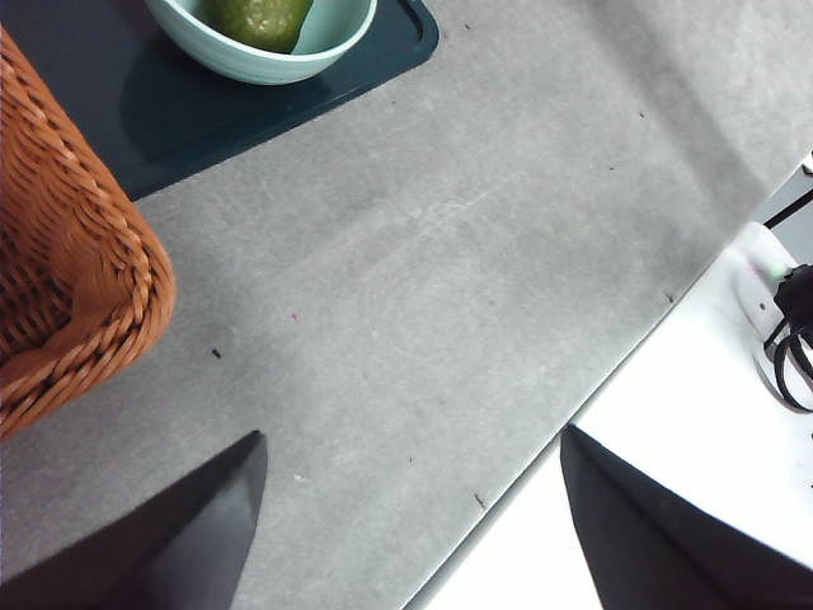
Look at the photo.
If the avocado at (261, 19) were slid left in the camera's view with the gripper held still, would the two get closer? Answer in JSON.
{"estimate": "no"}
With pixel x growing to the right, is the gripper's x-coordinate larger or smaller than the avocado at (261, 19)'s in the camera image? Answer in JSON.
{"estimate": "larger"}
